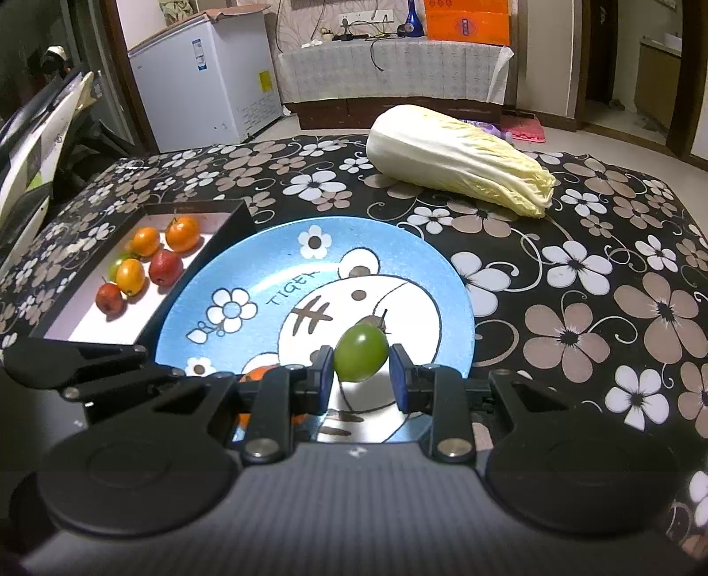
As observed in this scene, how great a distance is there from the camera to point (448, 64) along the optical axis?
1.320 metres

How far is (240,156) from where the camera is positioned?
503 millimetres

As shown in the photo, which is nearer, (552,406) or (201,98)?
(552,406)

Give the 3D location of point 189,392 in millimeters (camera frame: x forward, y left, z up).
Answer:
(76, 46, -32)

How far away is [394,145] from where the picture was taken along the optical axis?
31.4 centimetres

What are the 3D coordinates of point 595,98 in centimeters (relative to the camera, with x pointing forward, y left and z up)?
(211.6, -217.0, 159.7)

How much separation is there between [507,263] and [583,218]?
12.9cm

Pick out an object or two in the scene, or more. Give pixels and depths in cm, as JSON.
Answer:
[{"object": "green tomato", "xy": [361, 358], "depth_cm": 13.9}]

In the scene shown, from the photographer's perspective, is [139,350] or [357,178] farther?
[357,178]

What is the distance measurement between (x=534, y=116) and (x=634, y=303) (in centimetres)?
192.6

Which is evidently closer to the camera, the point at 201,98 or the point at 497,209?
the point at 497,209

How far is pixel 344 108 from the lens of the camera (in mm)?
1678

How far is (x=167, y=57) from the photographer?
4.662 ft

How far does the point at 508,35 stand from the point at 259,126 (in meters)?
1.569

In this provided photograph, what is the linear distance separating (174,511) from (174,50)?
2.177 metres

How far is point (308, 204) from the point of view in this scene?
0.354 m

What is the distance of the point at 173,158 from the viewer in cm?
56.6

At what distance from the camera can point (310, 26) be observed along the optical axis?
1.694 meters
